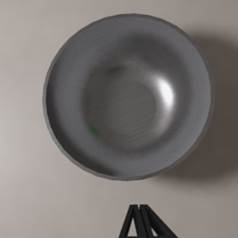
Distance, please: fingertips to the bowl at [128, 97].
6.6 inches.

